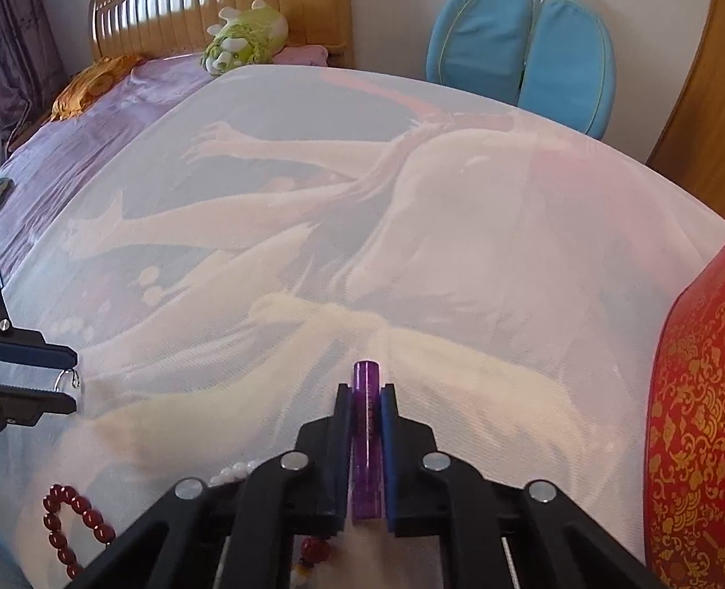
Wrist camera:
How far does the camera sit from pixel (628, 158)? Tell me briefly. Around 21.9 centimeters.
Estimate depth: the purple tube @ (366, 440). Answer in a sentence. It's 11.2 centimeters away.
Is pixel (478, 91) nearer the camera than pixel (490, 353), or is it the reverse? Answer in a sentence. It's pixel (490, 353).
What's the depth to pixel (199, 54)? Tell me briefly. 103.6 centimeters, roughly.
When you look at this picture and think about how far things are from the camera, which would you say is nearer, pixel (530, 427) or pixel (93, 248)? Tell me briefly. Closer: pixel (530, 427)
Can you tell how far pixel (308, 186) is from the camera? Tell me briefly. Close to 19.9 centimeters.
